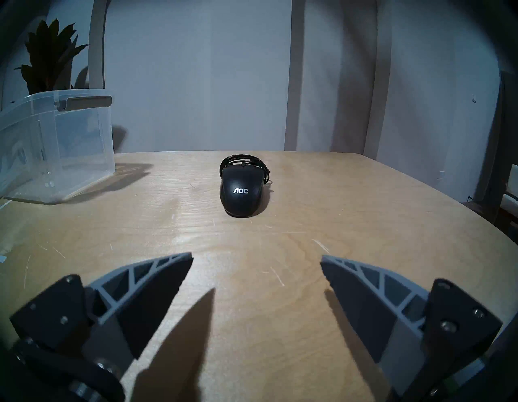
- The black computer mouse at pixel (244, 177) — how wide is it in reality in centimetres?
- Approximately 5.3 centimeters.
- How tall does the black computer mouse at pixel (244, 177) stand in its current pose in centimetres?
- Approximately 4.6 centimeters.
